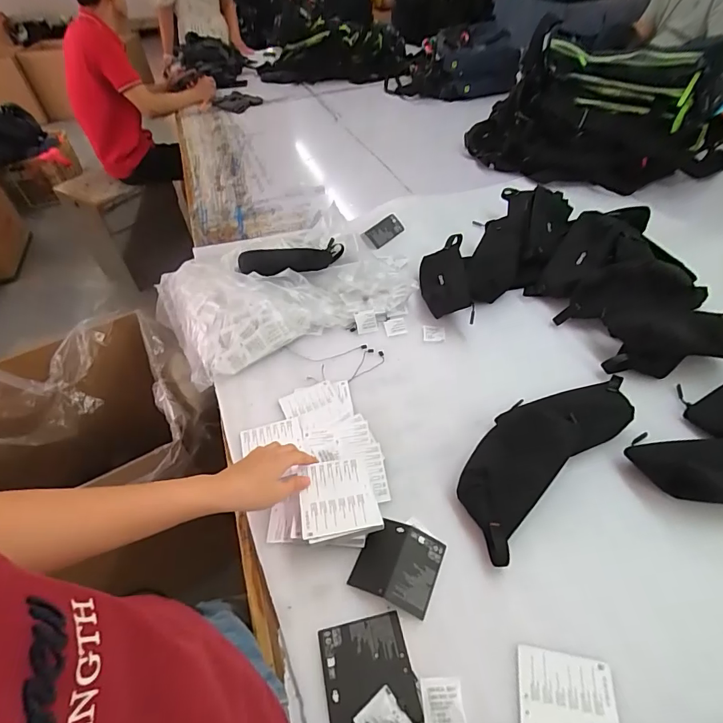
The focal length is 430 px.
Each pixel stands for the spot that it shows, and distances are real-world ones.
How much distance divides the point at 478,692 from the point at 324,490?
0.856ft

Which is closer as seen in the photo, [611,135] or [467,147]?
[611,135]

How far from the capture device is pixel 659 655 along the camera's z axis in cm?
45.5

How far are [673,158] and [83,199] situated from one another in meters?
2.231

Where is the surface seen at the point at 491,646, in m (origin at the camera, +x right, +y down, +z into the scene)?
(0.137, 0.300, 0.453)

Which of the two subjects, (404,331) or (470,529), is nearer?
(470,529)

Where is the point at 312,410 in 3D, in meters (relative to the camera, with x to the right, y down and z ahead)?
(-0.078, 0.077, 0.679)

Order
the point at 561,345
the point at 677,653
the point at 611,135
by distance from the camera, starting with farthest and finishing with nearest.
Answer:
the point at 611,135 → the point at 561,345 → the point at 677,653

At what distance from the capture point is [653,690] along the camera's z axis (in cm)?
42.9

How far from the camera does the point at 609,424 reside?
0.611 m

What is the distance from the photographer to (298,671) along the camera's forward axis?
0.445 metres

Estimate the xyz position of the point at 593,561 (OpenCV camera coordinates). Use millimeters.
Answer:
(281, 241, 520)

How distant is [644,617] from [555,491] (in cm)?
15.6

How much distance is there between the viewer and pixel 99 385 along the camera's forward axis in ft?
3.720

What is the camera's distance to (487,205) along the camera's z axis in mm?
1078

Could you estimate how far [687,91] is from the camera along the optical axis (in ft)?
3.487

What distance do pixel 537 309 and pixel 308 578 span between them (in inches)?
24.57

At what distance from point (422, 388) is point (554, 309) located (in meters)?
0.324

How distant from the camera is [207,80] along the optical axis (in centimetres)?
213.0

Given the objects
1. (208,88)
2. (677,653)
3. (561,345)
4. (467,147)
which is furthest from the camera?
(208,88)

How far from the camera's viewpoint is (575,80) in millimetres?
1226

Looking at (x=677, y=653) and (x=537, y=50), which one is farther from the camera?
(x=537, y=50)

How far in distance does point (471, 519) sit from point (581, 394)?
273mm
